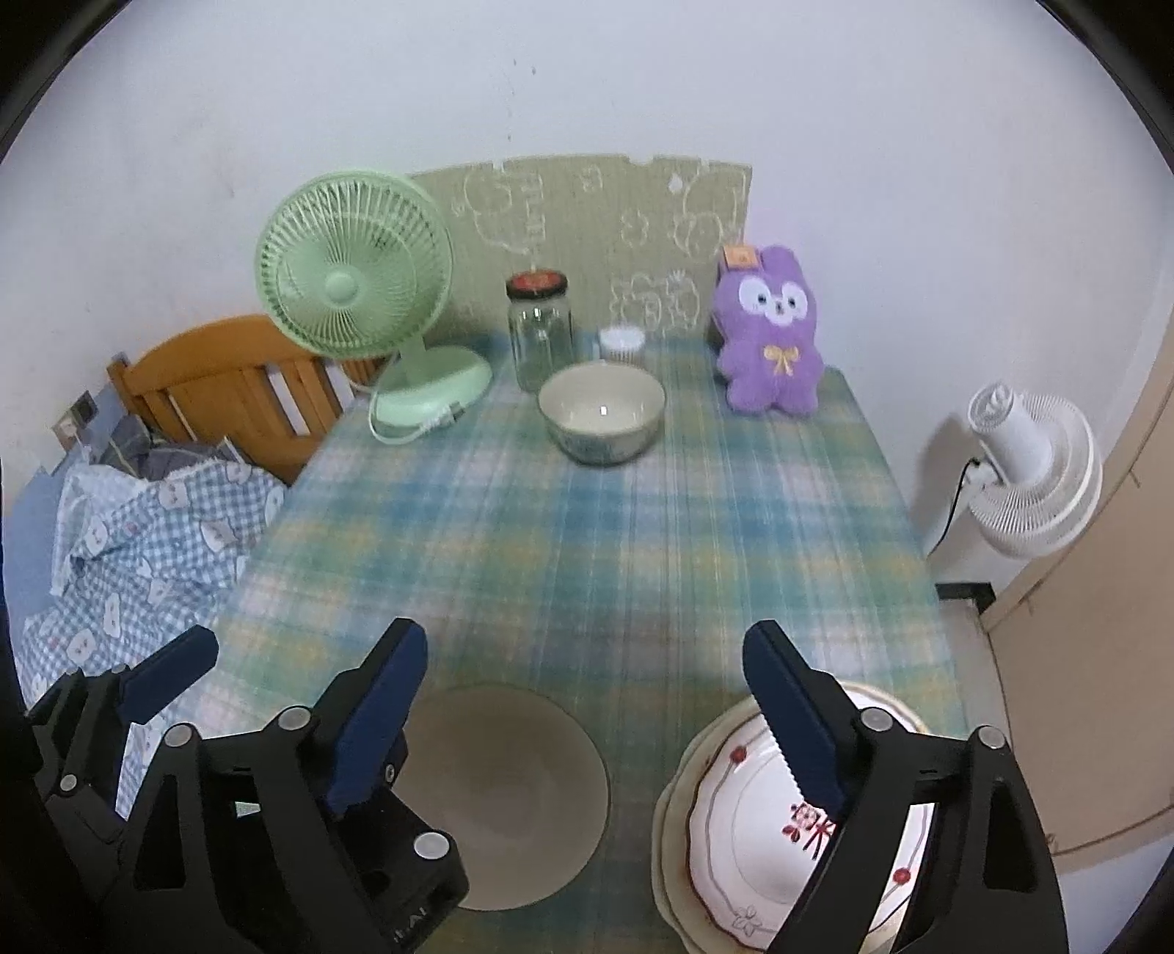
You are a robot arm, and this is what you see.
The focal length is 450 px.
Exceeds 0.06 metres in width: the patterned bowl near <601, 409>? Yes or no?
Answer:
yes
the depth at the purple plush rabbit near <764, 310>? Use a full sentence.
Answer:
The purple plush rabbit near <764, 310> sits 0.465 metres from the camera.
